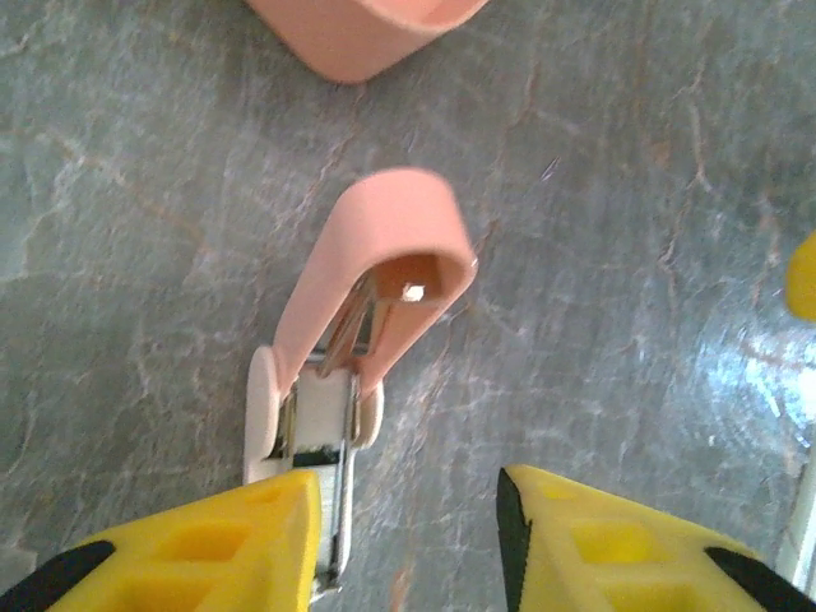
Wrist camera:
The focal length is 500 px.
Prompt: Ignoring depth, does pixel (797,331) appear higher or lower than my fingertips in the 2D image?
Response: In the 2D image, pixel (797,331) appears higher than the fingertips.

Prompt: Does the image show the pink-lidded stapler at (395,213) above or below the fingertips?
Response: In the image, the pink-lidded stapler at (395,213) is above the fingertips.

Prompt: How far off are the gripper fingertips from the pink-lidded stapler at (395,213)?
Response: The fingertips are 5.2 cm from the pink-lidded stapler at (395,213).

